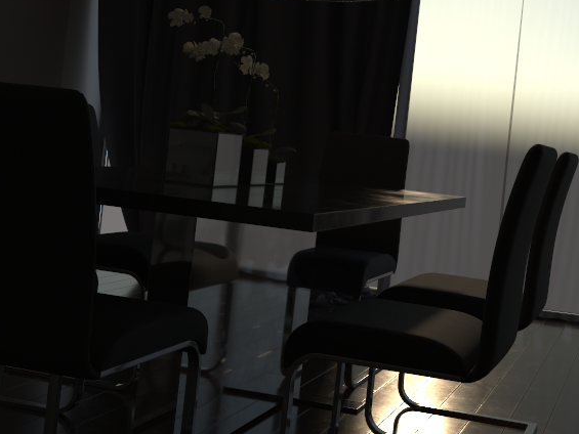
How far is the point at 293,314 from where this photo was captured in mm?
3183

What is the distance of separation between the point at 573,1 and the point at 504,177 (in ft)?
3.69

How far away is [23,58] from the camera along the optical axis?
522 cm

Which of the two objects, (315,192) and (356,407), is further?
(356,407)

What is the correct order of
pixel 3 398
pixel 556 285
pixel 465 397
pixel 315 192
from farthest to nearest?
pixel 556 285
pixel 465 397
pixel 3 398
pixel 315 192

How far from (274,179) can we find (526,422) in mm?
1217

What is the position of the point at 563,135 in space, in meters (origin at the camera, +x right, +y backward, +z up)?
(1.62, -5.18, 0.48)

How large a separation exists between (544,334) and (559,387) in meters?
1.15

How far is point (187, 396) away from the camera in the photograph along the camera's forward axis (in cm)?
233

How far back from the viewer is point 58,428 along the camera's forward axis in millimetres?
2844

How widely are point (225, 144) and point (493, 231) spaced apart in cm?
309

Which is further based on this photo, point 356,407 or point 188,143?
point 356,407

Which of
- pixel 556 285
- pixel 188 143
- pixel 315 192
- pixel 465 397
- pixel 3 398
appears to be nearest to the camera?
pixel 188 143

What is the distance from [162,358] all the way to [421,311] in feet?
2.28

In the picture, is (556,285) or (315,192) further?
(556,285)

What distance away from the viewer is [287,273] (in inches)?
121

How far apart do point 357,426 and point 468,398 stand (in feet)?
2.01

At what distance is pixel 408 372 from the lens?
2131 millimetres

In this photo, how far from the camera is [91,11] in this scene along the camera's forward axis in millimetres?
5787

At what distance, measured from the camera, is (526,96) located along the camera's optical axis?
5.21 m

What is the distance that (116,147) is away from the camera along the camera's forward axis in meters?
5.85

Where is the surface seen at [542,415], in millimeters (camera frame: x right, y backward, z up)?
(924, -3267, -732)

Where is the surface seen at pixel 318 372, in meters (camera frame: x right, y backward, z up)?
(0.12, -3.68, -0.61)
